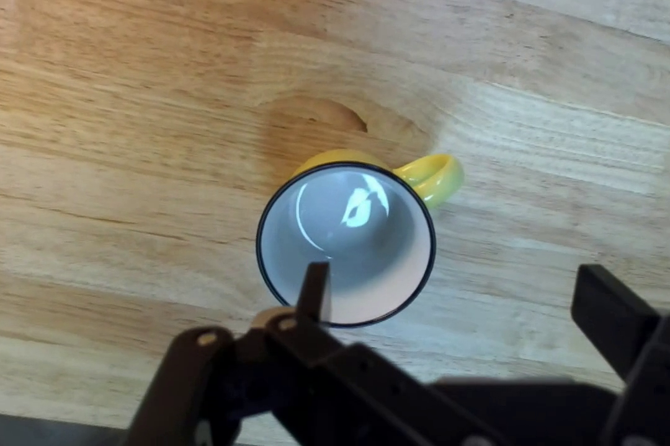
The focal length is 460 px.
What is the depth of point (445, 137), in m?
0.315
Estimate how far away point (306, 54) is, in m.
0.293
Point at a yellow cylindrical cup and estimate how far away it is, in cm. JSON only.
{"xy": [346, 229], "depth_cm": 31.8}
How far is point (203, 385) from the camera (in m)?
0.092
